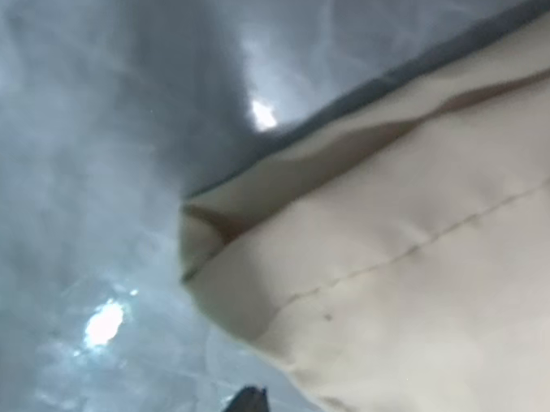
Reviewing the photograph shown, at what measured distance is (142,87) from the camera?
0.284 feet

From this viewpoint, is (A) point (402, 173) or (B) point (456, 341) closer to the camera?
(A) point (402, 173)

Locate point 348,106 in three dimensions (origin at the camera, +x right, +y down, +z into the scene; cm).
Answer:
(1.2, -1.5, 8.8)

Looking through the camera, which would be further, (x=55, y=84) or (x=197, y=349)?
(x=197, y=349)

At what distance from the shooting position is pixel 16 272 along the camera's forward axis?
11.3 cm

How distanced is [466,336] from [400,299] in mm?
25

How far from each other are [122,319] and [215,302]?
2.1cm

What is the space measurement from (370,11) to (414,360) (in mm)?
82

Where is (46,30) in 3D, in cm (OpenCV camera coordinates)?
(-2.9, -2.3, 8.1)

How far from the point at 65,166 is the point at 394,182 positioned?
0.052 metres

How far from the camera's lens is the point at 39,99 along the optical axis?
8.8 centimetres

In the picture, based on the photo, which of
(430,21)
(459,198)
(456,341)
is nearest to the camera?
(430,21)

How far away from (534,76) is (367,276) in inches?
1.90

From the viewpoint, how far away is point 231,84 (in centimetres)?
8.6

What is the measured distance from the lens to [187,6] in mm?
77

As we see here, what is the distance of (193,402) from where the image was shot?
0.477 feet

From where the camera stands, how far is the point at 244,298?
0.112m

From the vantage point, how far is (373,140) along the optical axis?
0.092 metres

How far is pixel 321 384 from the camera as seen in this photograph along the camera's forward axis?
13.0 cm

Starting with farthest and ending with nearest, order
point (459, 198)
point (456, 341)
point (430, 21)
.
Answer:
point (456, 341) → point (459, 198) → point (430, 21)

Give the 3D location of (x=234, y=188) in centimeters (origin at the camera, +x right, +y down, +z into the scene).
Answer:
(-0.6, -0.3, 9.9)

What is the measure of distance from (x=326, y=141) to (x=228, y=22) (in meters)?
0.025

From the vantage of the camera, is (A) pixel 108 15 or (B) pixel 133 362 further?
(B) pixel 133 362
